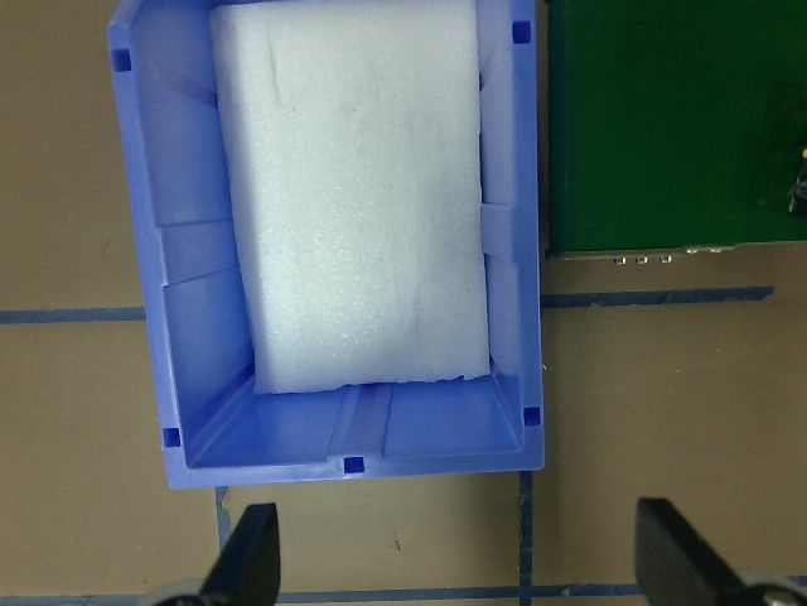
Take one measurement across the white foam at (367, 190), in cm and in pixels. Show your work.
Physical size ≈ 16.6 cm
Edges: (232, 200), (478, 182)
Size in the image = √((478 − 232)² + (200 − 182)²) = 247 px
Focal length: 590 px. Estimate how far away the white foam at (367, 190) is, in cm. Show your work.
Depth = focal length × physical size ÷ size in the image = 590 × 16.6 ÷ 247 = 39.7 cm
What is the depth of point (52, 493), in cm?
47.3
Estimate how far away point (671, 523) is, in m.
0.128
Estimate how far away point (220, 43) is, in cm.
38.1
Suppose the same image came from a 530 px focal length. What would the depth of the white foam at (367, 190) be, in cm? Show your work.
Depth = focal length × physical size ÷ size in the image = 530 × 16.6 ÷ 247 = 35.6 cm
